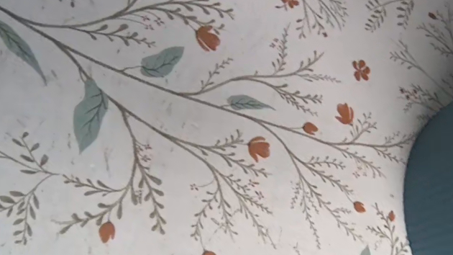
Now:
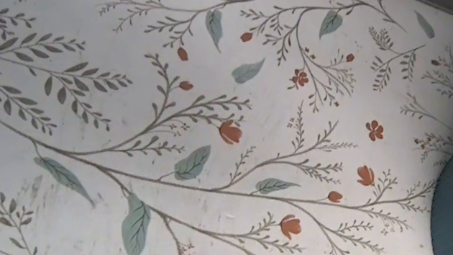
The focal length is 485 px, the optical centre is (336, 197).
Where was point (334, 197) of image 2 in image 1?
[309, 129]
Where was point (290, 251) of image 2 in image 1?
[254, 173]
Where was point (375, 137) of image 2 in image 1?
[360, 77]
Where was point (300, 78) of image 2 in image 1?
[290, 0]
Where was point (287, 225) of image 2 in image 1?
[255, 147]
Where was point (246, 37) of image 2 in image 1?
out of view
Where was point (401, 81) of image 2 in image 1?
[395, 26]
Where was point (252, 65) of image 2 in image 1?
out of view
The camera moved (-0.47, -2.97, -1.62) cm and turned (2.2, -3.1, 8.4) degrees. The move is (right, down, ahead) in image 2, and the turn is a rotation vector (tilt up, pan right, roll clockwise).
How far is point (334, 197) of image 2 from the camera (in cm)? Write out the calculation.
Match in image 1: (309, 129)
Lens distortion: small, but non-square pixels can throw off triangulation
Depth by eye ≈ 35.4 cm
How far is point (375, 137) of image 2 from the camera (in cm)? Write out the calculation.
Match in image 1: (360, 77)
Lens distortion: small, but non-square pixels can throw off triangulation
Depth by eye ≈ 38.7 cm
